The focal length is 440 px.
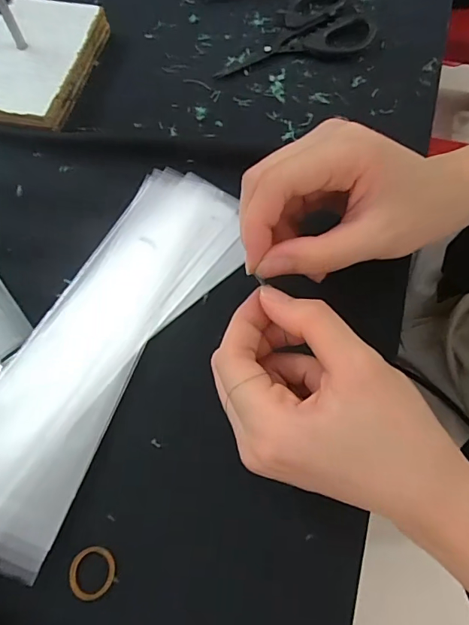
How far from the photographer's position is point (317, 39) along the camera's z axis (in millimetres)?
297

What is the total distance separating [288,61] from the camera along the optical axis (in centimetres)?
29.6

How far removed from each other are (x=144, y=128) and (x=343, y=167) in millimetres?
158

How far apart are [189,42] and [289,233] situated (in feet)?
0.614

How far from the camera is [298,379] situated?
20.1cm

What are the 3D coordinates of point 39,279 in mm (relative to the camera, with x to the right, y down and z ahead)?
(-108, -19, 248)

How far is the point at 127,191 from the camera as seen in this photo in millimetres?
262

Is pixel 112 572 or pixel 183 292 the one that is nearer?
pixel 112 572

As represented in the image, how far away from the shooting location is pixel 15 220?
26.2cm

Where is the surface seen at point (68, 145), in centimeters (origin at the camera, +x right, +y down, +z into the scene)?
(-10.3, -10.4, 27.3)

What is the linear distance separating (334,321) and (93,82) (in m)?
0.247

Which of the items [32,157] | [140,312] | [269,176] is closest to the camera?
[269,176]

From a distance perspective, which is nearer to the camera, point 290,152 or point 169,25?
point 290,152

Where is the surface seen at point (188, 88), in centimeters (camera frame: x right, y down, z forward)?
(-3.1, -15.2, 29.3)

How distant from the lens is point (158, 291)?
9.55 inches

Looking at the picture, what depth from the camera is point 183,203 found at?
0.259 metres

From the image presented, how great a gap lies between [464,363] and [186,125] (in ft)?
1.011

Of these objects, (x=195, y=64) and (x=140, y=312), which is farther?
(x=195, y=64)

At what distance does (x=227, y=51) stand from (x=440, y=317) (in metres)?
0.330

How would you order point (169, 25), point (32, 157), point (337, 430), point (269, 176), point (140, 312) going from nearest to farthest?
point (337, 430) → point (269, 176) → point (140, 312) → point (32, 157) → point (169, 25)

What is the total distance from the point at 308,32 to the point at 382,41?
51 mm

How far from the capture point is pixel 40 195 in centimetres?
26.9

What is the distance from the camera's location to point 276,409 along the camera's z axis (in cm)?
16.3
